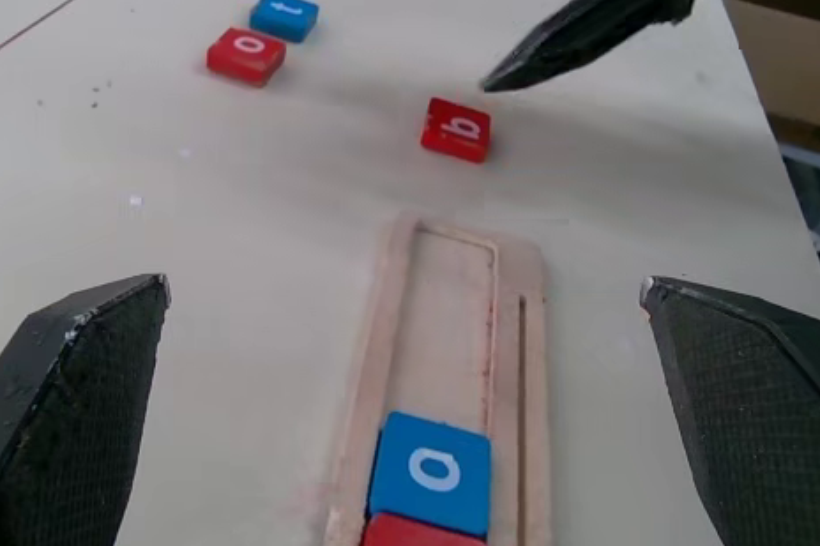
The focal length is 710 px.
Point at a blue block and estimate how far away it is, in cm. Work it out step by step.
Location: (432, 467)
Edges: (375, 461), (488, 484)
Size in the image = √((488 − 375)² + (484 − 461)²) = 115 px
True size ≈ 3.1 cm
Depth = focal length × true size ÷ size in the image = 710 × 3.1 ÷ 115 = 19.1 cm
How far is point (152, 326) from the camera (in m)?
0.10
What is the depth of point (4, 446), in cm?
6.1
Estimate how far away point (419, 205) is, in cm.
28.7
